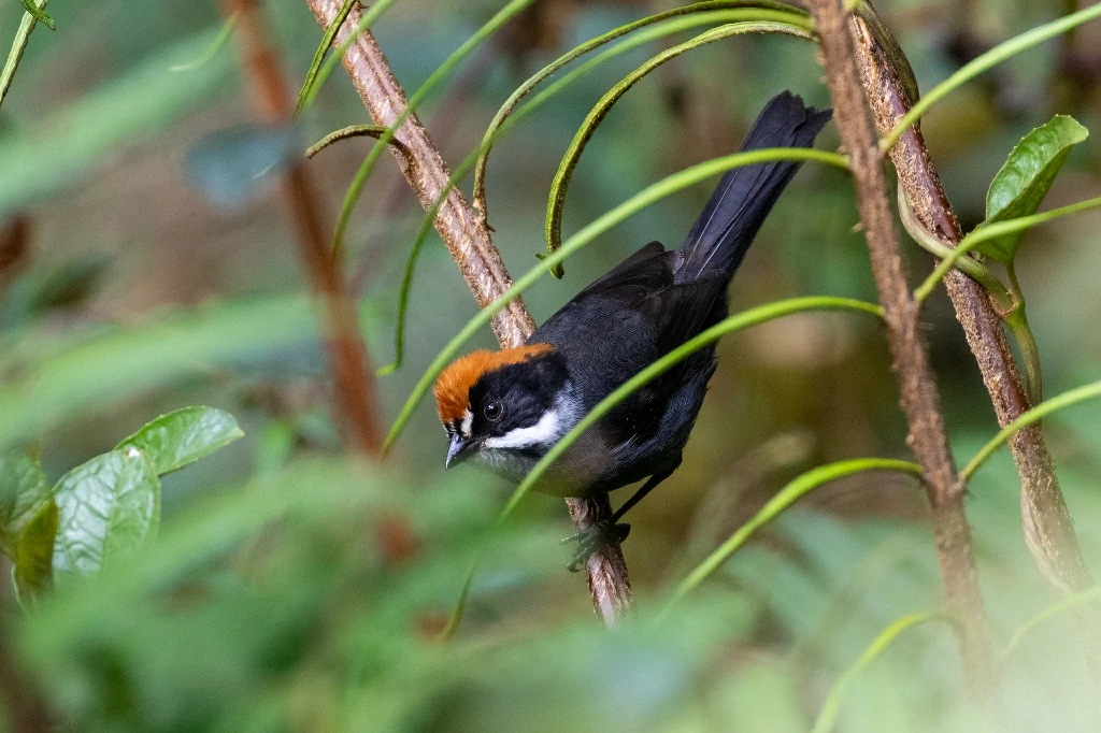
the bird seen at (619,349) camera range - 50 cm.
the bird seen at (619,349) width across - 5 cm.
